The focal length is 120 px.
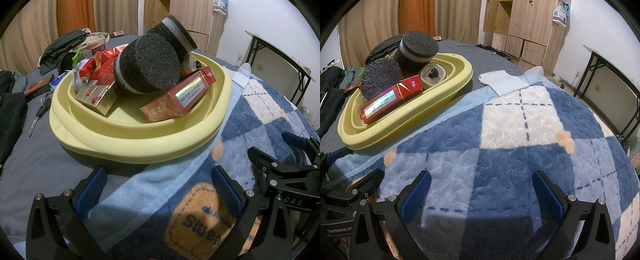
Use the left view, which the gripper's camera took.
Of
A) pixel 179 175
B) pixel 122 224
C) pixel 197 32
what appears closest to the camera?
pixel 122 224

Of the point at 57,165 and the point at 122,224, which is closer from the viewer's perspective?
the point at 122,224

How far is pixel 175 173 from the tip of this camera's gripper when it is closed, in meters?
0.035

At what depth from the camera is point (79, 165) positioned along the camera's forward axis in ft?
0.354

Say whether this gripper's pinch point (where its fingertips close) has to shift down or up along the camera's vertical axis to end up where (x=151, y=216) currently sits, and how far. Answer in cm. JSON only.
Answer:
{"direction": "down", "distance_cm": 3.3}

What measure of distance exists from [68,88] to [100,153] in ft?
0.430

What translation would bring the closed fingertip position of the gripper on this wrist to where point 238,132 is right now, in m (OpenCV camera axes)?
(0.100, -0.033, 0.003)

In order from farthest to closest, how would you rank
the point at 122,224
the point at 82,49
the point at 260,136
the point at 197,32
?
the point at 197,32 > the point at 82,49 > the point at 260,136 > the point at 122,224

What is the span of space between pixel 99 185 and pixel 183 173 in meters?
0.072

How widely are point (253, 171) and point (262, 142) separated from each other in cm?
4.5

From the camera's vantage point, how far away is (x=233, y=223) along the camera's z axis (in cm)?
7.1

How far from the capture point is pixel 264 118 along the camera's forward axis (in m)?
0.149

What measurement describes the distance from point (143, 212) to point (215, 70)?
0.793 ft

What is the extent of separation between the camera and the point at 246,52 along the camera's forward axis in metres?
1.244

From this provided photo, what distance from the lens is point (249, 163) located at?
111 mm

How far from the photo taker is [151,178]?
94mm

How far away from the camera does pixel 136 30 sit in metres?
1.532

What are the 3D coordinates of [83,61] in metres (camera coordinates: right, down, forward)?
(-0.117, -0.108, 0.143)

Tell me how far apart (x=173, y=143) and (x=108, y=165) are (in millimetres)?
69

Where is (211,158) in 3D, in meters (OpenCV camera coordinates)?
(0.054, 0.027, 0.114)

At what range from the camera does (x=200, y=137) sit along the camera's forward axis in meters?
0.093

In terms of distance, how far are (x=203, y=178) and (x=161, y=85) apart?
0.093 m

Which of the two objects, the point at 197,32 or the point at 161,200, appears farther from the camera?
the point at 197,32

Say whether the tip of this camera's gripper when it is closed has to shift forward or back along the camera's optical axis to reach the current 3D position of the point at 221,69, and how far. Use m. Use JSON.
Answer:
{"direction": "forward", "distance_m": 0.057}

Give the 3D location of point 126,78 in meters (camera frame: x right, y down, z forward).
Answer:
(-0.030, -0.050, 0.108)

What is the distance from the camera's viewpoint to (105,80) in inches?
5.25

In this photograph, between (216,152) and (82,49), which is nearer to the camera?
(216,152)
